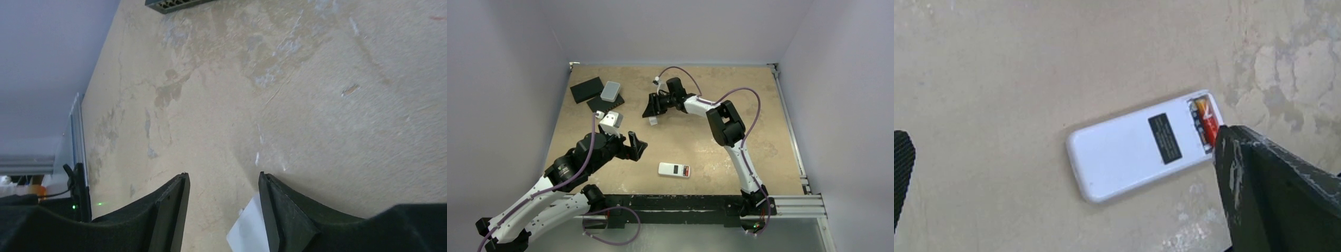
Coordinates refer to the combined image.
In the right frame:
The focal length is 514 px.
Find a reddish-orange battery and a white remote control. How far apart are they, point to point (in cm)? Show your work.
Reddish-orange battery: at (1204, 120), depth ~ 41.6 cm
White remote control: at (1138, 151), depth ~ 38.4 cm
Gap across the image ~ 5.9 cm
Depth gap = 41.6 - 38.4 = 3.2 cm
Total distance = sqrt(gap across the image**2 + depth gap**2) = sqrt(5.9**2 + 3.2**2) = 6.7 cm
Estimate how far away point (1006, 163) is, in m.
0.365
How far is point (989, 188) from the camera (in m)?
0.357
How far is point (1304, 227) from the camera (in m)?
0.097
